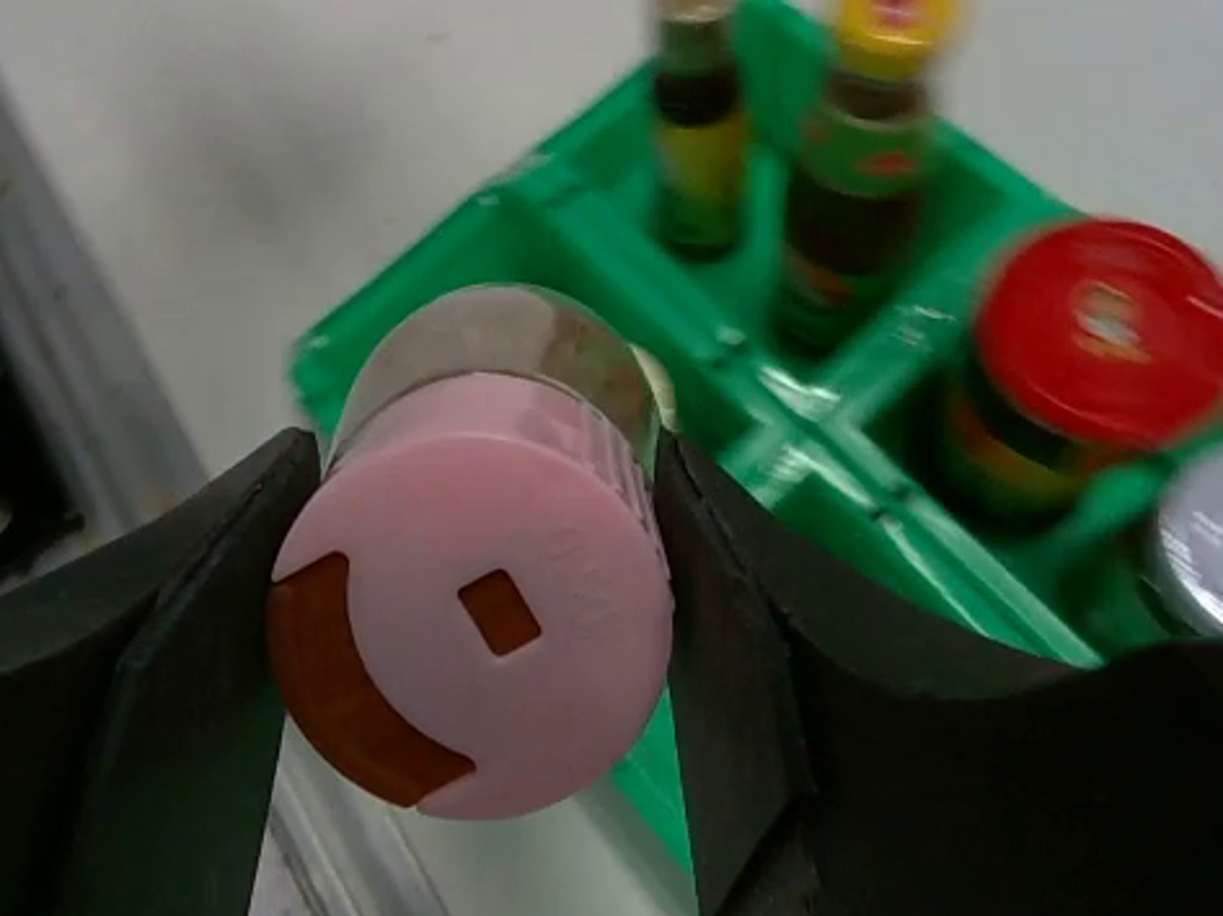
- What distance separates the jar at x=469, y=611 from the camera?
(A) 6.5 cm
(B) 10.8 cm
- B
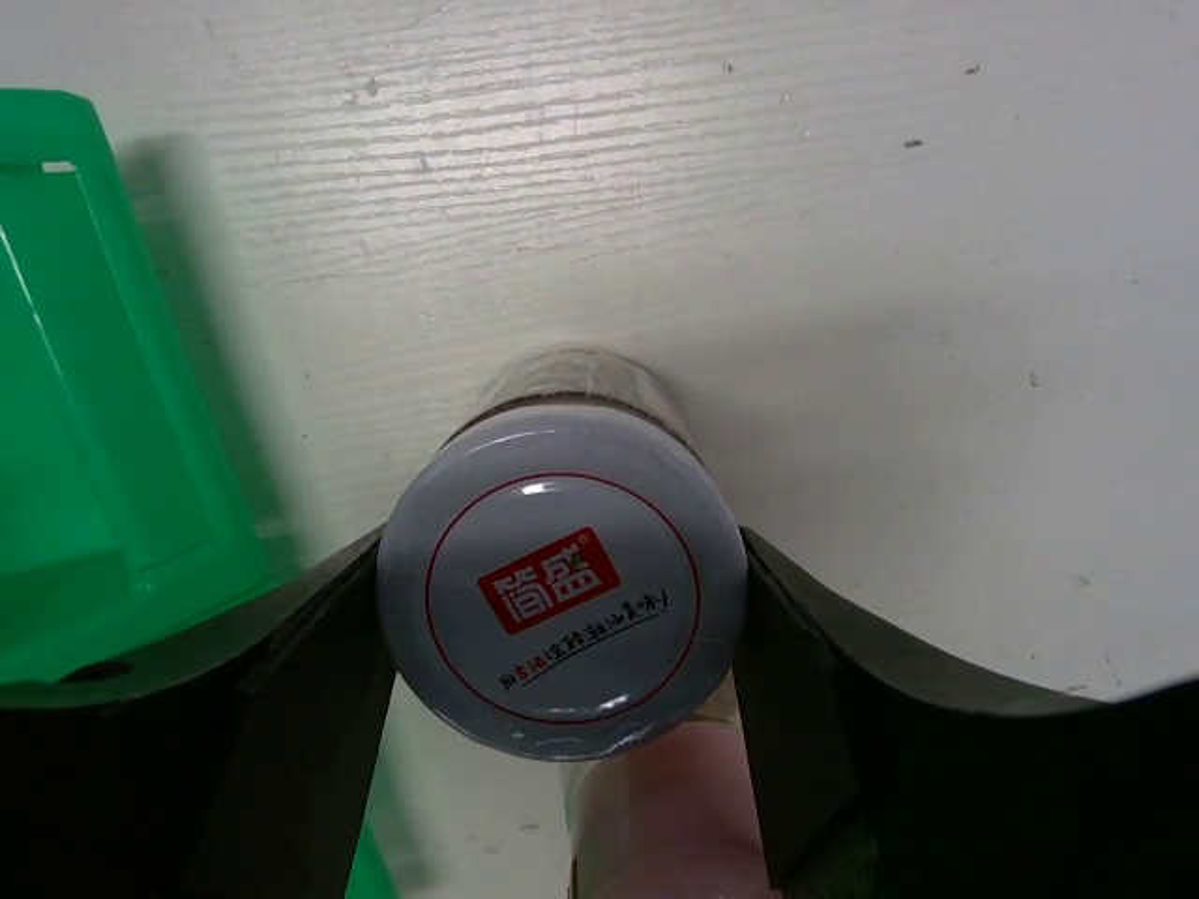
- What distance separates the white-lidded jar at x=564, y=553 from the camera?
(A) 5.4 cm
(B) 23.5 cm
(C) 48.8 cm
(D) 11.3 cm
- D
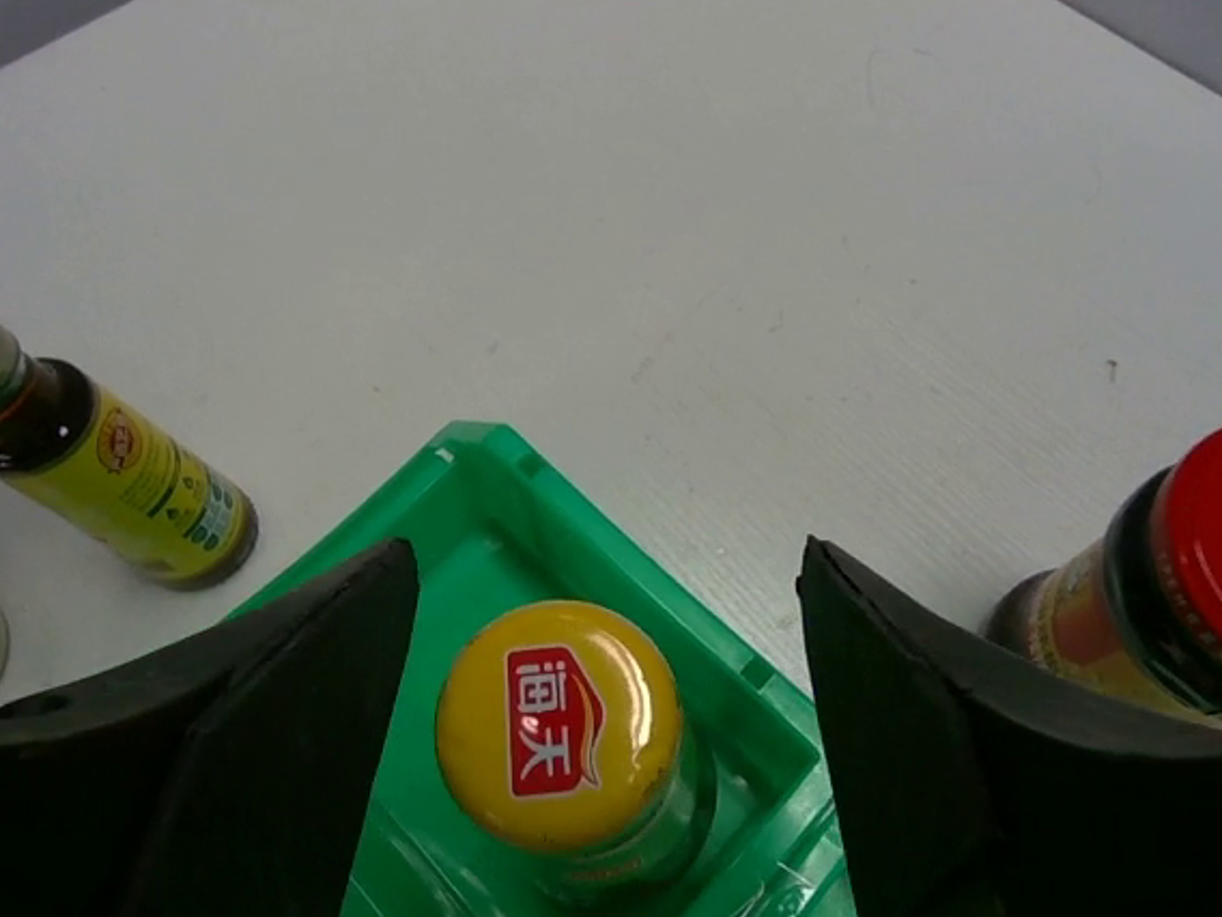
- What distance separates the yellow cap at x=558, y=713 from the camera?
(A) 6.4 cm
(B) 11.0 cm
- B
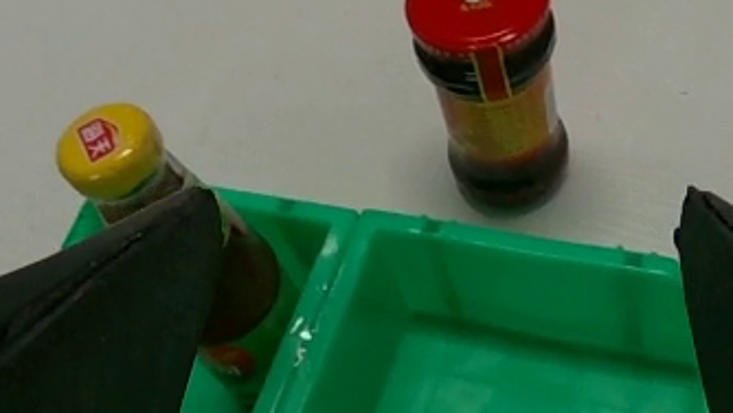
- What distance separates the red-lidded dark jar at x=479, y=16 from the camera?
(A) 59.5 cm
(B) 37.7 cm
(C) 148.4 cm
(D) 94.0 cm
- B
